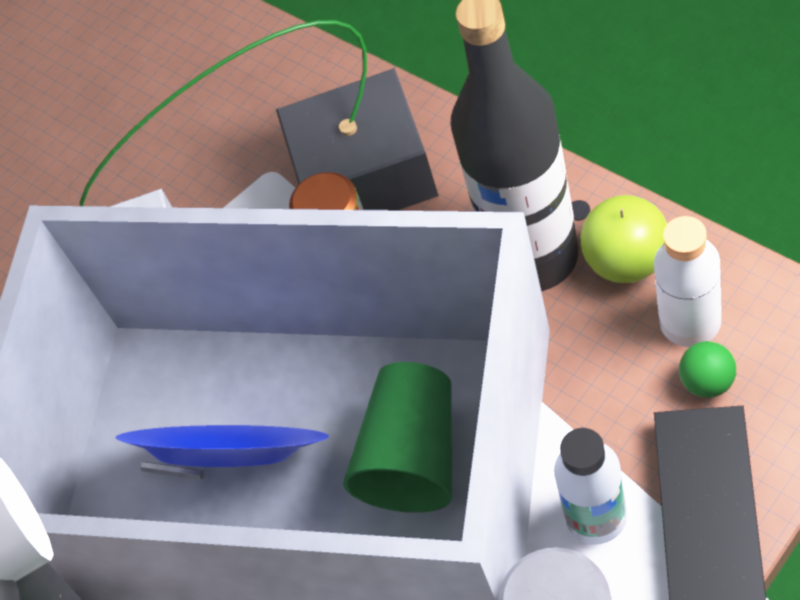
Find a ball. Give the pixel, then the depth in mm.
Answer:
(707, 369), 1128 mm

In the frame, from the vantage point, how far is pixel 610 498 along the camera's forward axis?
1059mm

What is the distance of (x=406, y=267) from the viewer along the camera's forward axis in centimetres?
113.7

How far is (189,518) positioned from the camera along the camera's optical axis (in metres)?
1.190

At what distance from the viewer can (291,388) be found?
1.232 metres

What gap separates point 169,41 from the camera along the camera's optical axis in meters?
1.455

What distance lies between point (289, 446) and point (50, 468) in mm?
214

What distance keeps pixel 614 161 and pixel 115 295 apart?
49.12 inches

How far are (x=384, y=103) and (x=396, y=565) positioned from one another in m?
0.453

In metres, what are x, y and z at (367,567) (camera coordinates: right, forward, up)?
(-0.021, 0.986, -0.173)

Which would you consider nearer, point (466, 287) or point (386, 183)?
point (466, 287)

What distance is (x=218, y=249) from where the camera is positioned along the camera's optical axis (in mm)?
1154

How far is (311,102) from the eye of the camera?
1.296 m

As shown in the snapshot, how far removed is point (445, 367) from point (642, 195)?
0.222 metres

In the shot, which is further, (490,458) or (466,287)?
(466,287)

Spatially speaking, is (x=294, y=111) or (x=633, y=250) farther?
(x=294, y=111)

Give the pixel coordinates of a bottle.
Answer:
(590, 487)

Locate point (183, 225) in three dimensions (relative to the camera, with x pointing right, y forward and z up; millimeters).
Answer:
(-160, 1130, 55)

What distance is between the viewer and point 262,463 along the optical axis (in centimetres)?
110.7
